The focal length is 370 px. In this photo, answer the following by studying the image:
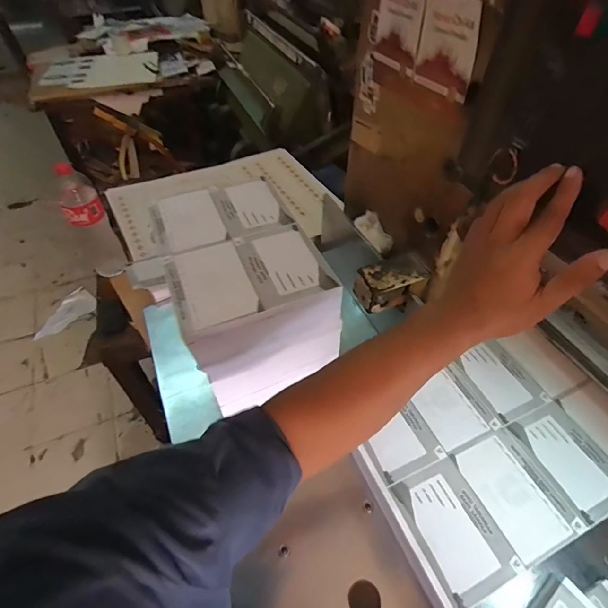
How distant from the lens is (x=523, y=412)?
60.0cm

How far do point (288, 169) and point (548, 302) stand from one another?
3.180ft

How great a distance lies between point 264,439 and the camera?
0.330 m

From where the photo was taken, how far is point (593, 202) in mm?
298

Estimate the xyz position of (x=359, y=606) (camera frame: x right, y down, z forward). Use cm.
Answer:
(7.1, 38.9, 48.0)

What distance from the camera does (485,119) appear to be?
0.371 metres

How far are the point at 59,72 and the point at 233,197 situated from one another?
1.970 metres

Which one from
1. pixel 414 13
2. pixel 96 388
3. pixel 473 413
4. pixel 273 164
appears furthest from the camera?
pixel 96 388

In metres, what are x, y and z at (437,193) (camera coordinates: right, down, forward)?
(0.195, -0.162, 0.548)

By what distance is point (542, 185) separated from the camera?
30.9cm

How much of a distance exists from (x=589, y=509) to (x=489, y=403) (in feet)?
0.589

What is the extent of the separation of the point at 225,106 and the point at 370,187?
59.33 inches

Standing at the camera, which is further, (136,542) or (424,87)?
(424,87)

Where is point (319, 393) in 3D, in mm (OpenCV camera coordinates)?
(15, 87, 362)

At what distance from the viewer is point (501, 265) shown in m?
0.314

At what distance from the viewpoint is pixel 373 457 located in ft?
1.804

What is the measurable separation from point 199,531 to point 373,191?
611mm

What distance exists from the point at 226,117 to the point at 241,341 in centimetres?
174.6

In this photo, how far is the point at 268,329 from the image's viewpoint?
1.673ft

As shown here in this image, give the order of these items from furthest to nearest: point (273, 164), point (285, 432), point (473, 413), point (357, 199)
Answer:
point (273, 164) > point (357, 199) > point (473, 413) > point (285, 432)

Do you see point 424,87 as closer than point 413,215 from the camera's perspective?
Yes

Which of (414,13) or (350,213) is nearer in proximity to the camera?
(414,13)

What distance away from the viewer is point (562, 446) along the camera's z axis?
564 millimetres
